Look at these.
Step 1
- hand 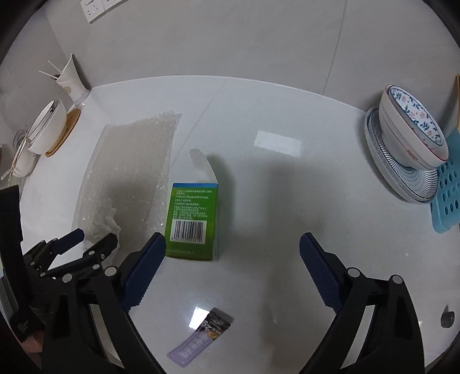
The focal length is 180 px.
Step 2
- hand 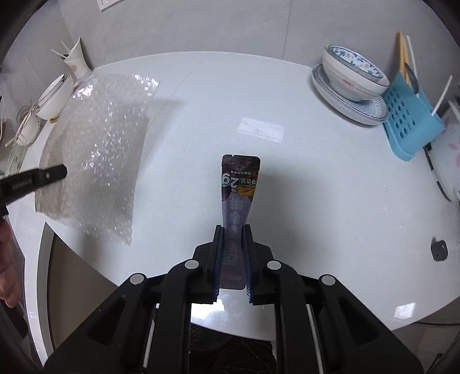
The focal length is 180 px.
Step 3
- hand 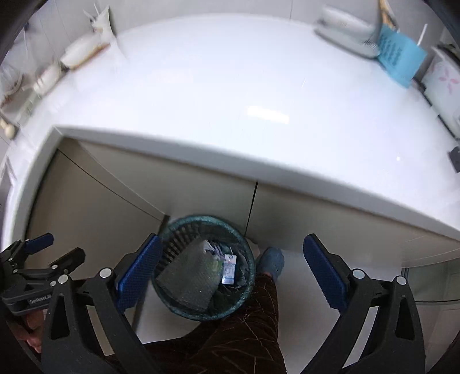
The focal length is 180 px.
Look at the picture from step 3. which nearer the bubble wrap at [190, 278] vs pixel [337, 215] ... Pixel [337, 215]
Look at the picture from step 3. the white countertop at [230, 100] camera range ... 17 centimeters
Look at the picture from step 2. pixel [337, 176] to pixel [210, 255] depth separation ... 15 centimeters
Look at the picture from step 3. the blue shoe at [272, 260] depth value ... 81 centimeters
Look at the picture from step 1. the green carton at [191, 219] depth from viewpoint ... 16 centimeters
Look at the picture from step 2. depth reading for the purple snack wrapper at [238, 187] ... 12 centimeters
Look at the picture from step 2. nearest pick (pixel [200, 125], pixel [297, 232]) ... Pixel [297, 232]
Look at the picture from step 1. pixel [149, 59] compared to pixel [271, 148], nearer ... Pixel [271, 148]
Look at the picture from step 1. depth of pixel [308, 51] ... 21 centimeters
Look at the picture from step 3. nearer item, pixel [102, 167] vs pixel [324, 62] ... Pixel [324, 62]
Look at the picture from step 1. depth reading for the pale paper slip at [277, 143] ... 24 centimeters
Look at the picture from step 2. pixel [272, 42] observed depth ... 32 centimeters
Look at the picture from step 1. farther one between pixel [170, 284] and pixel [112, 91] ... Pixel [112, 91]
